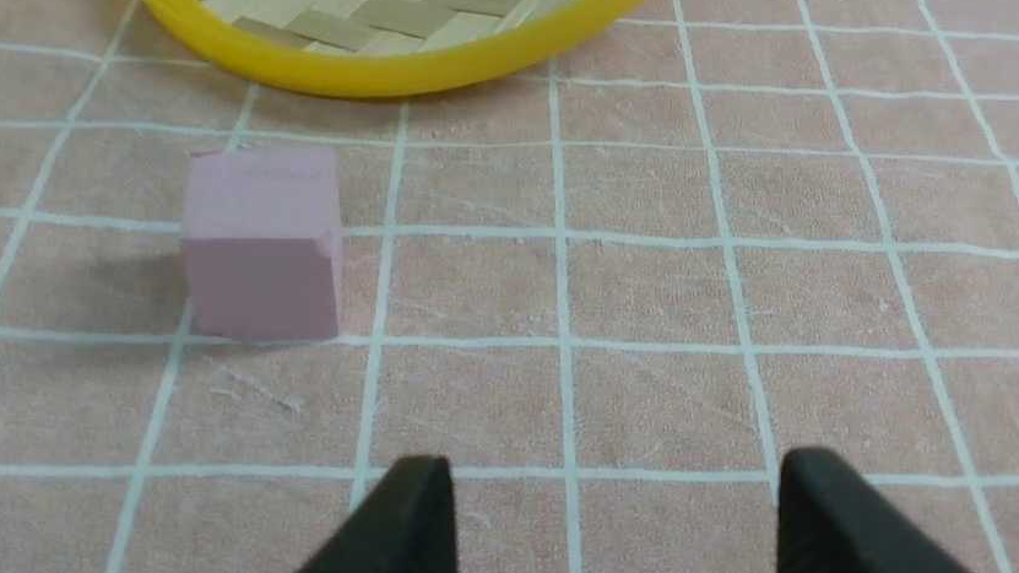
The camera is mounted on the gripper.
<question>Grasp planning: width of the small pink cube?
(1) 6.5 cm
(2) 11.8 cm
(3) 3.6 cm</question>
<answer>3</answer>
<question>Give the depth of the small pink cube relative to the camera.
(1) 13.6 cm
(2) 26.1 cm
(3) 7.1 cm
(4) 50.1 cm</question>
<answer>2</answer>
